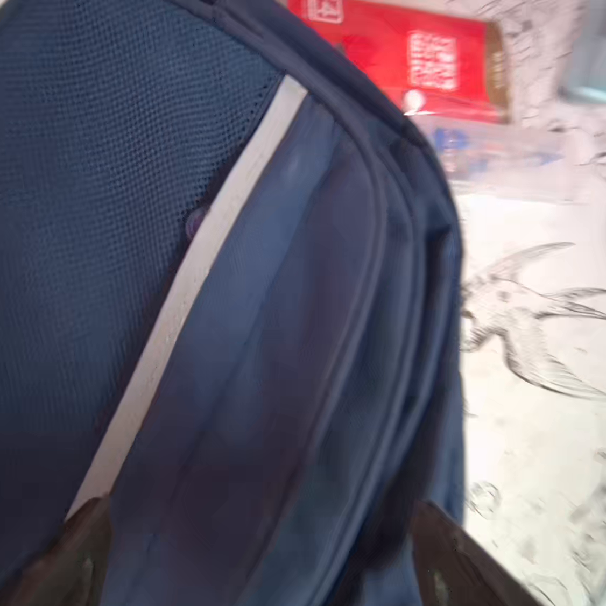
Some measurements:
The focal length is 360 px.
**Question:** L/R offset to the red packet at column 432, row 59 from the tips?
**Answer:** Right 122 millimetres.

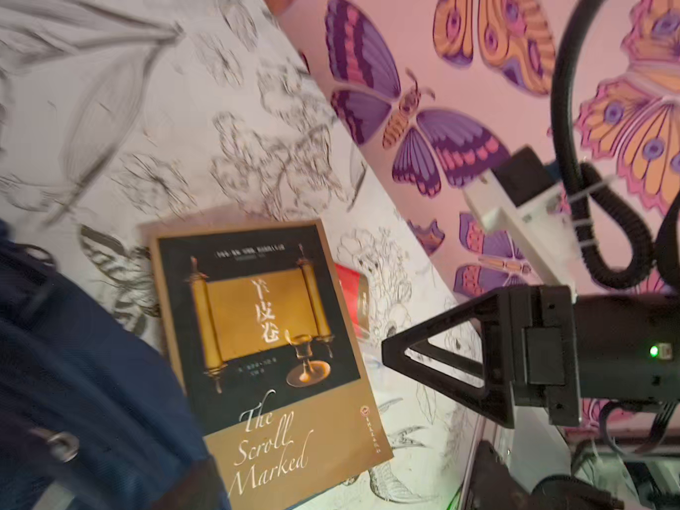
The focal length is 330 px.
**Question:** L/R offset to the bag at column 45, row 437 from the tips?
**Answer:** Left 119 millimetres.

